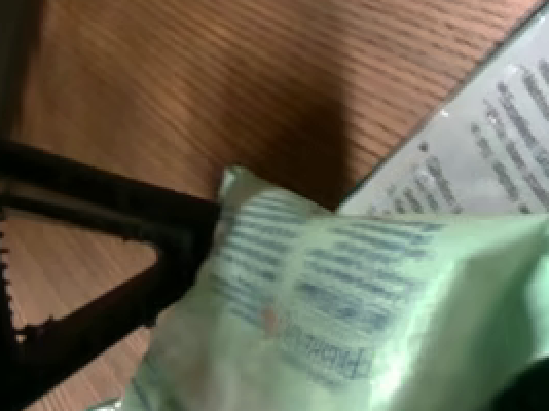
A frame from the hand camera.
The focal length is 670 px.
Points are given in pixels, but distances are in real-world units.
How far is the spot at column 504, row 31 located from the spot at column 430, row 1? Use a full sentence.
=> The distance of the spot at column 504, row 31 from the spot at column 430, row 1 is about 2.1 centimetres.
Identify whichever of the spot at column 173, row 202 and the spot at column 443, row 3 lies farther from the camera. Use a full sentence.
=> Of the spot at column 173, row 202 and the spot at column 443, row 3, the more remote from the camera is the spot at column 173, row 202.
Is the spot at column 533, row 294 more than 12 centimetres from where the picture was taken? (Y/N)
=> N
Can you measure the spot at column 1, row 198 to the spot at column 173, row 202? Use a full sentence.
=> The real-world distance between the spot at column 1, row 198 and the spot at column 173, row 202 is approximately 4.1 centimetres.
